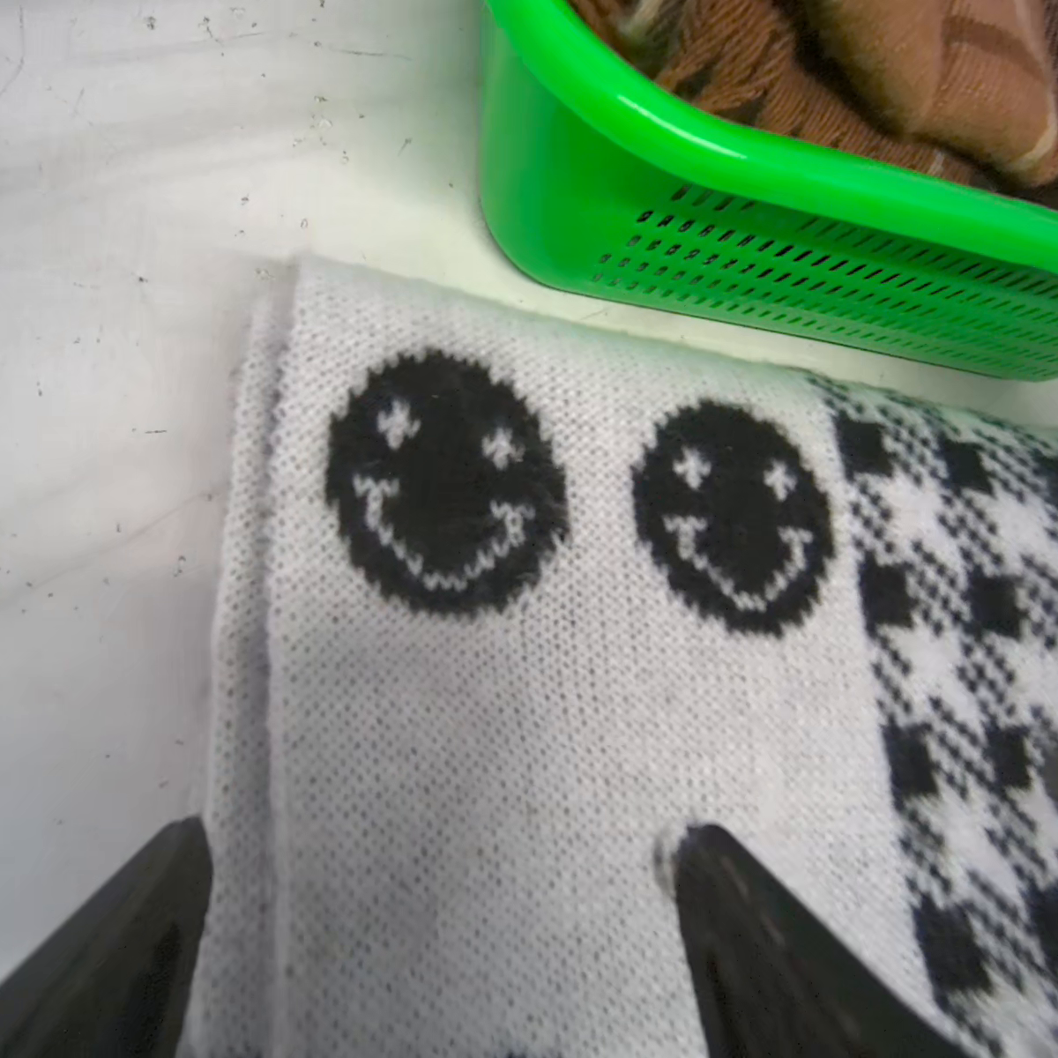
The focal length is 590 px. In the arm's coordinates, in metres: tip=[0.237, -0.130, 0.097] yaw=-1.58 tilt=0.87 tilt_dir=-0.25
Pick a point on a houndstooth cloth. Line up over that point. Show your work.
Houndstooth cloth: pixel (621, 589)
Where the gripper would land: (413, 834)
Gap right in the picture ≈ 0.053 m
Gap up in the picture ≈ 0.052 m
Picture right, in the arm's axes = (cos(yaw), sin(yaw)) = (cos(-1.58), sin(-1.58)) = (-0.009, -1.000)
Picture up, in the arm's axes = (-sin(yaw), cos(yaw)) = (1.000, -0.009)
Move = gap right × picture right + gap up × picture up = 0.053 × (-0.009, -1.000) + 0.052 × (1.000, -0.009) = (0.052, -0.053) m
New position = tip + move = (0.237, -0.130) + (0.052, -0.053) = (0.289, -0.183) m
Distance to move = √(0.052² + (-0.053)²) = 0.074 m
Already lined up (within 0.02 m)? 0.074 ≥ 0.02, so no
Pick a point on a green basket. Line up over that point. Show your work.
Green basket: pixel (644, 204)
Where the gripper would land: (413, 834)
Gap right in the picture ≈ 0.060 m
Gap up in the picture ≈ 0.156 m
Picture right, in the arm's axes = (cos(yaw), sin(yaw)) = (cos(-1.58), sin(-1.58)) = (-0.009, -1.000)
Picture up, in the arm's axes = (-sin(yaw), cos(yaw)) = (1.000, -0.009)
Move = gap right × picture right + gap up × picture up = 0.060 × (-0.009, -1.000) + 0.156 × (1.000, -0.009) = (0.155, -0.061) m
New position = tip + move = (0.237, -0.130) + (0.155, -0.061) = (0.392, -0.191) m
Distance to move = √(0.155² + (-0.061)²) = 0.167 m
Already lined up (within 0.02 m)? 0.167 ≥ 0.02, so no
